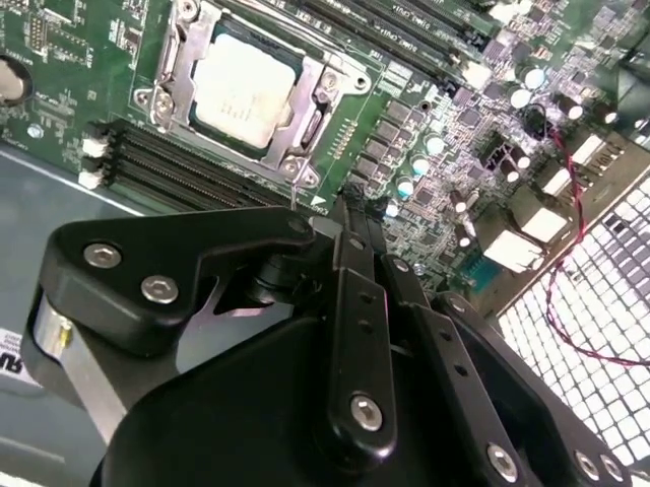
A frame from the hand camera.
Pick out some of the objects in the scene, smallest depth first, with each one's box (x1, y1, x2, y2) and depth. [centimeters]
- metal mesh panel: [500, 179, 650, 465]; 15.7 cm
- cylindrical capacitor: [517, 66, 546, 90]; 17.1 cm
- black memory slot: [289, 0, 457, 82]; 17.2 cm
- cylindrical capacitor: [557, 94, 584, 120]; 17.3 cm
- cylindrical capacitor: [592, 101, 619, 125]; 17.4 cm
- cylindrical capacitor: [508, 85, 532, 110]; 17.6 cm
- cylindrical capacitor: [511, 146, 531, 169]; 18.7 cm
- cylindrical capacitor: [425, 134, 446, 156]; 19.1 cm
- cylindrical capacitor: [500, 159, 520, 183]; 19.2 cm
- green motherboard: [0, 0, 648, 290]; 19.7 cm
- cylindrical capacitor: [411, 155, 431, 177]; 19.7 cm
- cylindrical capacitor: [449, 190, 467, 214]; 20.3 cm
- cylindrical capacitor: [396, 176, 414, 199]; 20.4 cm
- cylindrical capacitor: [385, 199, 399, 218]; 21.3 cm
- cylindrical capacitor: [455, 224, 471, 249]; 21.4 cm

